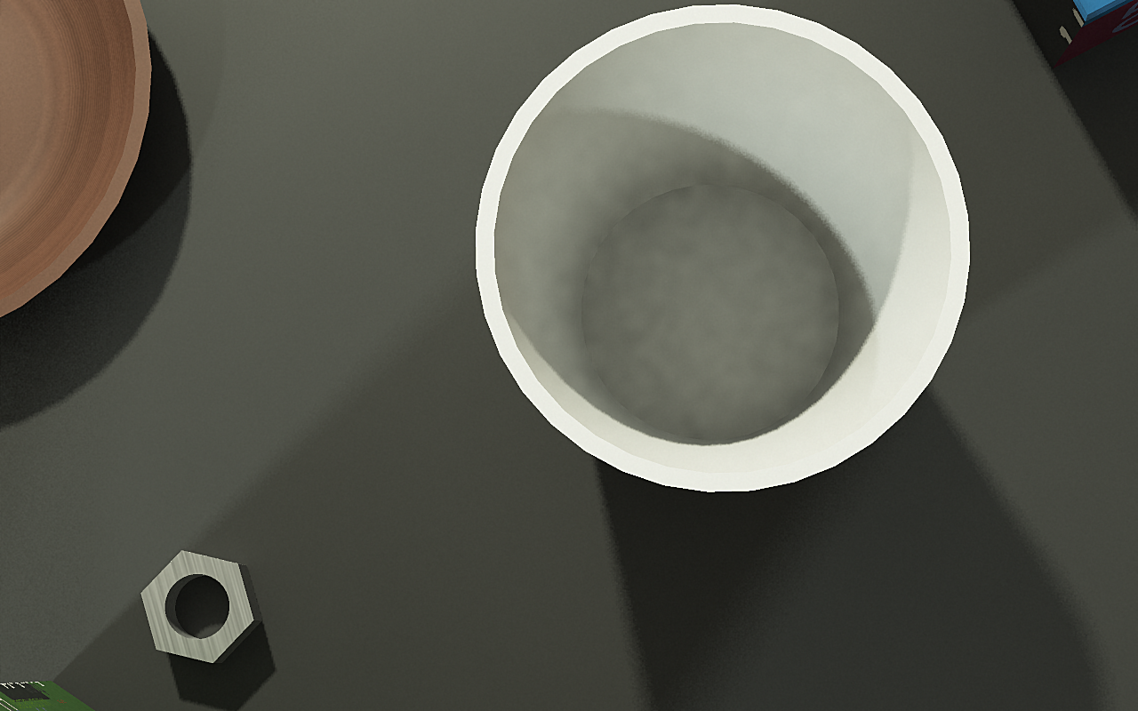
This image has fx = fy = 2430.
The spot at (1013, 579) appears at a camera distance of 0.465 metres.
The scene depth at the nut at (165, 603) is 0.461 metres.
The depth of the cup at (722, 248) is 0.471 metres.
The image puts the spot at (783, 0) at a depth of 0.481 metres.
